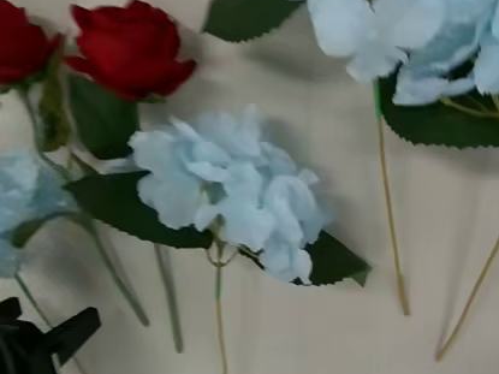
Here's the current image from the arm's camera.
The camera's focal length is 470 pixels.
Q: In pixel coordinates with the origin at the top-left and y increasing downward, which has the smaller y value: the red flower at (x=135, y=51) or the leaf at (x=102, y=123)? Answer in JSON.
A: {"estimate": "the red flower"}
Q: Would turning the camera to the left make the leaf at (x=102, y=123) drift toward the edge of the frame? Answer in JSON.
A: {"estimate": "no"}
